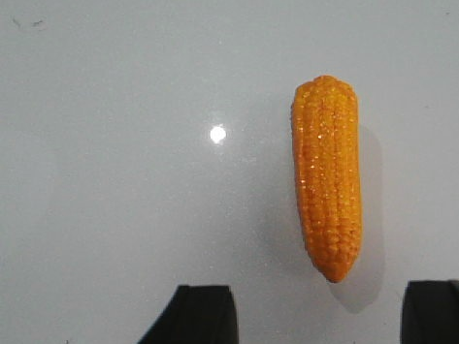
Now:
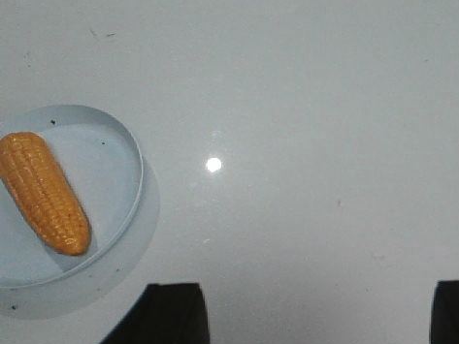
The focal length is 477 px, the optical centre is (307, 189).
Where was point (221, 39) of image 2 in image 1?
[176, 14]
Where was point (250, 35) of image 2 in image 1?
[213, 5]
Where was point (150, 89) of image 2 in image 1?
[91, 92]
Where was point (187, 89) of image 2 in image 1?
[138, 87]
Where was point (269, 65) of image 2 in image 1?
[240, 43]
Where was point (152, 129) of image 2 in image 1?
[98, 146]
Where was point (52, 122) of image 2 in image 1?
out of view
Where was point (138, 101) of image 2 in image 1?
[77, 110]
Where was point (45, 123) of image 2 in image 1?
out of view
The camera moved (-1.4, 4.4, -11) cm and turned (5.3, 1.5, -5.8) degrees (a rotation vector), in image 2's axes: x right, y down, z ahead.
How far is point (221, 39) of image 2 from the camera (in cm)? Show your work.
Match in image 1: (176, 14)
Lens distortion: small
Without the rotation = (176, 14) rotated by (-5.3, -1.5, 5.8) degrees = (182, 49)
Disparity in x = 182 - 221 = -39 px
Pixels from centre = 182 - 307 = -125 px
Depth = (focal length * move right - pixels from centre * move ahead) / disparity = (477 * (-1.4) - (-125) * (-11)) / (-39) = (-667.8 - 1375) / (-39) = -2042.8 / (-39) = 52.4 cm
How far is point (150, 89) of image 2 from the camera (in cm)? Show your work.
Match in image 1: (91, 92)
Lens distortion: small
Without the rotation = (91, 92) rotated by (-5.3, -1.5, 5.8) degrees = (88, 115)
Disparity in x = 88 - 150 = -62 px
Pixels from centre = 88 - 307 = -219 px
Depth = (focal length * move right - pixels from centre * move ahead) / disparity = (477 * (-1.4) - (-219) * (-11)) / (-62) = (-667.8 - 2409) / (-62) = -3076.8 / (-62) = 49.6 cm
